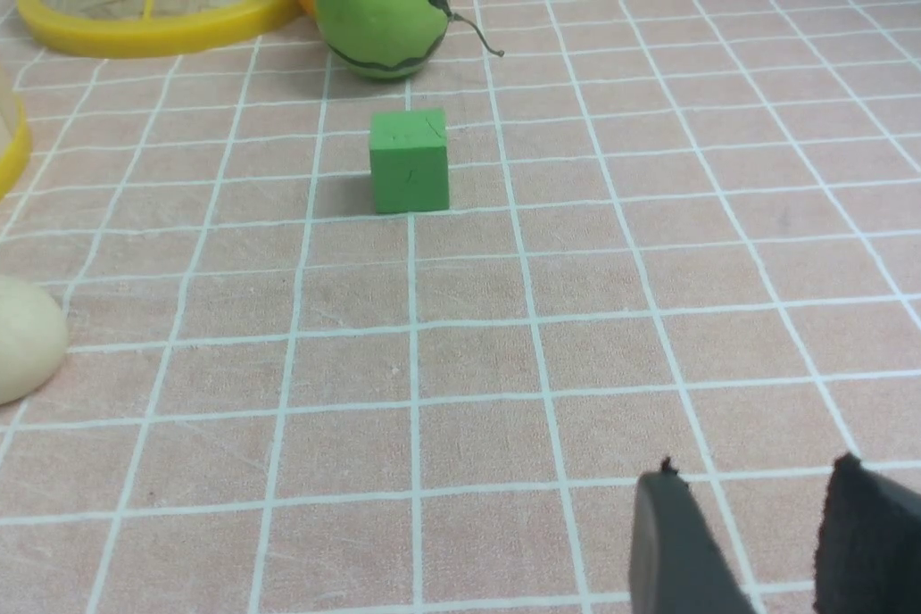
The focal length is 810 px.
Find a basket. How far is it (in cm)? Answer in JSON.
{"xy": [87, 28], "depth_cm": 51.6}
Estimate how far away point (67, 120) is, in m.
0.462
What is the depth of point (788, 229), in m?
0.355
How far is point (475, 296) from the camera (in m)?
0.335
